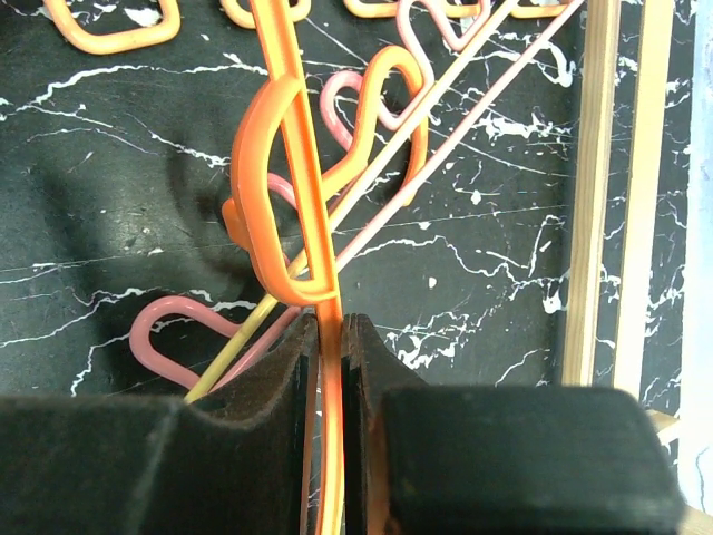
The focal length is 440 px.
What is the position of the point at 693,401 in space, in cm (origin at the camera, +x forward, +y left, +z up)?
(38.3, -29.7, -11.5)

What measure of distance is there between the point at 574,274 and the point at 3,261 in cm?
26.9

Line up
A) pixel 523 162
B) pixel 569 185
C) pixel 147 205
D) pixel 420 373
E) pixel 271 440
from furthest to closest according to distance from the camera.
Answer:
pixel 569 185
pixel 523 162
pixel 420 373
pixel 147 205
pixel 271 440

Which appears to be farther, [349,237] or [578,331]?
[578,331]

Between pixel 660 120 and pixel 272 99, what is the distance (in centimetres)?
22.0

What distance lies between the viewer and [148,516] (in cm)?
3.3

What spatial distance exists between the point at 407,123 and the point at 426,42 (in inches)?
1.69

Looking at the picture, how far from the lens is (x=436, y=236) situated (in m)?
0.202

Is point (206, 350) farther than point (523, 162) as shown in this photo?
No

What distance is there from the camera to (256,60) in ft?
0.487

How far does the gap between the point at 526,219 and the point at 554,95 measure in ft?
0.236

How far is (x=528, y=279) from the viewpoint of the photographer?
0.801ft

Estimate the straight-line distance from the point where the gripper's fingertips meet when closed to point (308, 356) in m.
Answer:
0.041

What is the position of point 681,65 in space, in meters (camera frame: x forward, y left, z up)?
(0.326, -0.243, 0.155)

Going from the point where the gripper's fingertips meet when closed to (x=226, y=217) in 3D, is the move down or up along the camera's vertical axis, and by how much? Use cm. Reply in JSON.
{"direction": "up", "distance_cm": 3.4}

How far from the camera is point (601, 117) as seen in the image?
0.798ft

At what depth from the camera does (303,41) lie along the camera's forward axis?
0.157 metres

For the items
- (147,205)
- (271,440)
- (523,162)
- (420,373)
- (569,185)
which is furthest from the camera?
(569,185)

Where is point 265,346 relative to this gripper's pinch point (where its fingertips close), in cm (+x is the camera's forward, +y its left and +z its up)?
(0.6, 2.4, -1.0)

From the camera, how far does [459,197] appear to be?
0.208 m

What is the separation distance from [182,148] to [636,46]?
0.306 metres

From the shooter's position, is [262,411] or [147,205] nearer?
[262,411]

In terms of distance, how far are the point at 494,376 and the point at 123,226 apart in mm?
191

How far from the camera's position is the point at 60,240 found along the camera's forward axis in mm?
122

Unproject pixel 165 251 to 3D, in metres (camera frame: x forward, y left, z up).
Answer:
(0.138, 0.061, 0.006)

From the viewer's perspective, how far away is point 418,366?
0.203 meters

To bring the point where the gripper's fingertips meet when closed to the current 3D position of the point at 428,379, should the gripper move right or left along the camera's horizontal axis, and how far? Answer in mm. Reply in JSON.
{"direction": "right", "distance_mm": 42}
